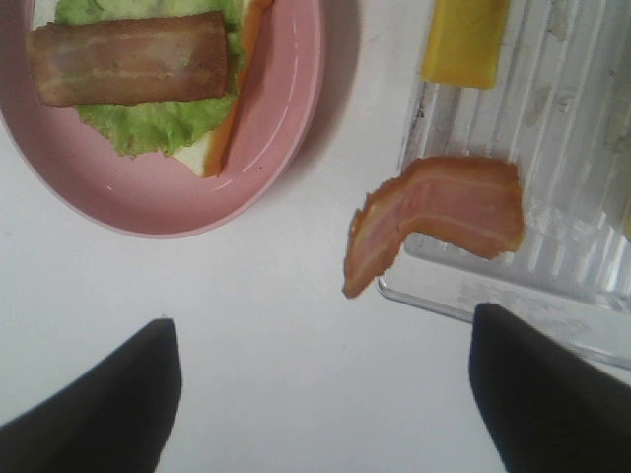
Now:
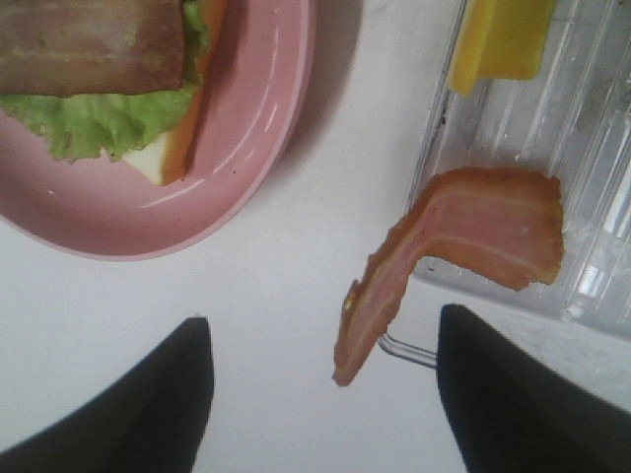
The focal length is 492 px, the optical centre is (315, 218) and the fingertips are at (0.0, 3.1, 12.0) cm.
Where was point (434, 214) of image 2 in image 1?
[419, 192]
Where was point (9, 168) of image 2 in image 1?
[76, 168]
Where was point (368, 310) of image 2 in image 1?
[368, 243]
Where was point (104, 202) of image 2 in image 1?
[153, 194]
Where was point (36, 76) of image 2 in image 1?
[110, 90]
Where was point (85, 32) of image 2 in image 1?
[150, 55]
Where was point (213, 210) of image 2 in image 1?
[242, 198]
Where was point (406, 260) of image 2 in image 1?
[398, 222]
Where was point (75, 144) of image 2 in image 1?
[136, 143]
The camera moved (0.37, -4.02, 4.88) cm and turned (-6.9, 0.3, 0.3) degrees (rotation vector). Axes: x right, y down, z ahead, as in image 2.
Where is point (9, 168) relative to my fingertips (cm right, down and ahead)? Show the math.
In image 1: (76, 168)
Lens distortion: small
With the camera's turn undone = (76, 168) rotated by (6.9, -0.3, -0.3) degrees = (68, 108)
Parallax in y = 108 - 168 = -60 px
Pixels from centre = 108 - 218 = -110 px
Depth = (focal length * move down - pixels from centre * move ahead) / parallax = (492 * (-4.02) - (-110) * 4.88) / (-60) = (-1977.84 - (-536.8)) / (-60) = -1441.04 / (-60) = 24.0 cm
Right of the camera = (x - centre x) * depth / focal length = (9 - 315) * 24.0 / 492 = -14.9 cm
Down from the camera = (y - centre y) * depth / focal length = (168 - 218) * 24.0 / 492 = -2.4 cm
Offset = (right, down, depth) - fingertips = (-14.9, -2.4, 24.0) - (0.0, 3.1, 12.0) = (-14.9, -5.5, 12.0) cm
Between the fingers? no
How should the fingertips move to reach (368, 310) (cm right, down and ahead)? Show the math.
In image 1: (368, 243)
Lens distortion: small
With the camera's turn undone = (368, 243) rotated by (6.9, -0.3, -0.3) degrees = (365, 183)
Parallax in y = 183 - 310 = -127 px
Pixels from centre = 183 - 218 = -35 px
Depth = (focal length * move down - pixels from centre * move ahead) / parallax = (492 * (-4.02) - (-35) * 4.88) / (-127) = (-1977.84 - (-170.8)) / (-127) = -1807.04 / (-127) = 14.2 cm
Right of the camera = (x - centre x) * depth / focal length = (368 - 315) * 14.2 / 492 = 1.5 cm
Down from the camera = (y - centre y) * depth / focal length = (310 - 218) * 14.2 / 492 = 2.7 cm
Offset = (right, down, depth) - fingertips = (1.5, 2.7, 14.2) - (0.0, 3.1, 12.0) = (1.5, -0.4, 2.2) cm
Between the fingers? no
